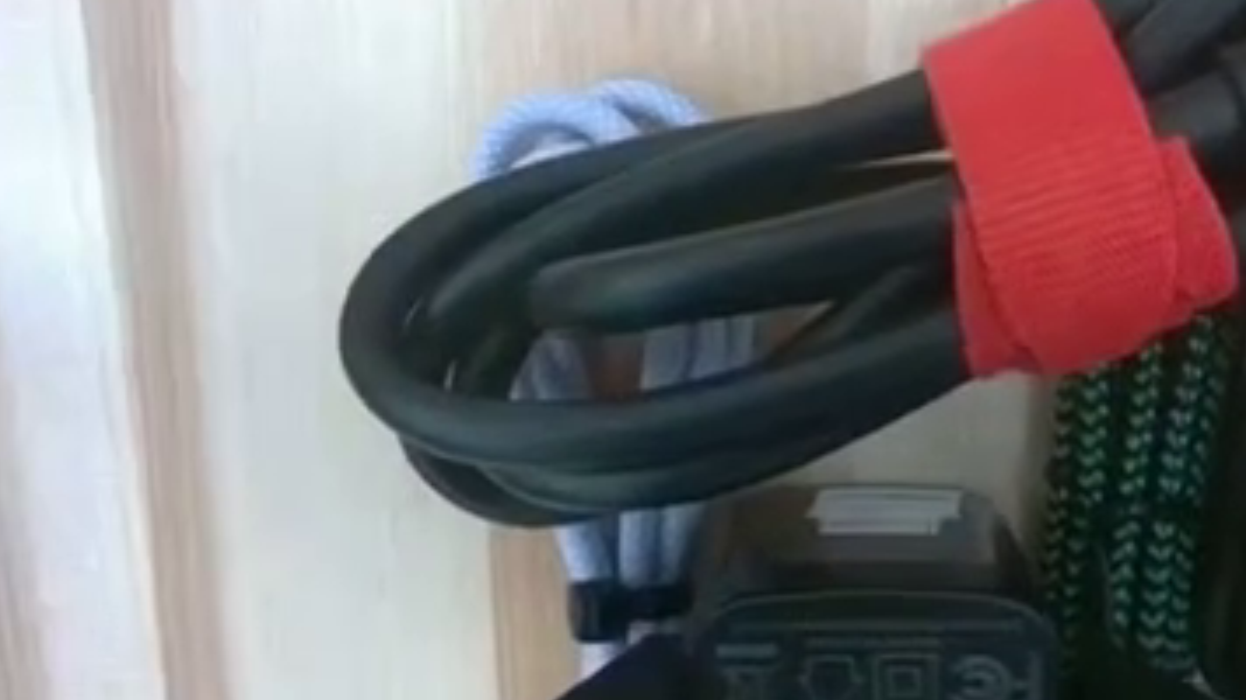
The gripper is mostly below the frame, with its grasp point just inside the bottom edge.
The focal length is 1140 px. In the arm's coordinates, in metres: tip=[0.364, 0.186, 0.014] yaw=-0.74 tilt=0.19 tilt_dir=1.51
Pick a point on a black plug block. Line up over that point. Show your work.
Black plug block: pixel (876, 684)
Spot straight below the gripper: (876, 676)
Offset right in the picture ≈ 0.001 m
Offset up in the picture ≈ 0.006 m
Picture right, in the arm's axes = (cos(yaw), sin(yaw)) = (cos(-0.74), sin(-0.74)) = (0.738, -0.674)
Picture up, in the arm's axes = (-sin(yaw), cos(yaw)) = (0.674, 0.738)
Move = offset right × picture right + offset up × picture up = 0.001 × (0.738, -0.674) + 0.006 × (0.674, 0.738) = (0.005, 0.004) m
Goal = tip + move = (0.364, 0.186) + (0.005, 0.004) = (0.369, 0.190) m
Distance to move = √(0.005² + 0.004²) = 0.006 m
Lined up already (within 0.02 m)? 0.006 < 0.02, so yes
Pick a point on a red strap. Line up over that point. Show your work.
Red strap: pixel (1079, 141)
Spot straight below the gripper: (876, 676)
Offset right in the picture ≈ 0.013 m
Offset up in the picture ≈ 0.048 m
Picture right, in the arm's axes = (cos(yaw), sin(yaw)) = (cos(-0.74), sin(-0.74)) = (0.738, -0.674)
Picture up, in the arm's axes = (-sin(yaw), cos(yaw)) = (0.674, 0.738)
Move = offset right × picture right + offset up × picture up = 0.013 × (0.738, -0.674) + 0.048 × (0.674, 0.738) = (0.042, 0.027) m
Goal = tip + move = (0.364, 0.186) + (0.042, 0.027) = (0.406, 0.213) m
Distance to move = √(0.042² + 0.027²) = 0.050 m
Lined up already (within 0.02 m)? 0.050 ≥ 0.02, so no
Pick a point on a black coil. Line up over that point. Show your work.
Black coil: pixel (799, 229)
Spot straight below the gripper: (876, 676)
Offset right in the picture ≈ -0.006 m
Offset up in the picture ≈ 0.042 m
Picture right, in the arm's axes = (cos(yaw), sin(yaw)) = (cos(-0.74), sin(-0.74)) = (0.738, -0.674)
Picture up, in the arm's axes = (-sin(yaw), cos(yaw)) = (0.674, 0.738)
Move = offset right × picture right + offset up × picture up = -0.006 × (0.738, -0.674) + 0.042 × (0.674, 0.738) = (0.024, 0.035) m
Goal = tip + move = (0.364, 0.186) + (0.024, 0.035) = (0.388, 0.221) m
Distance to move = √(0.024² + 0.035²) = 0.042 m
Lined up already (within 0.02 m)? 0.042 ≥ 0.02, so no
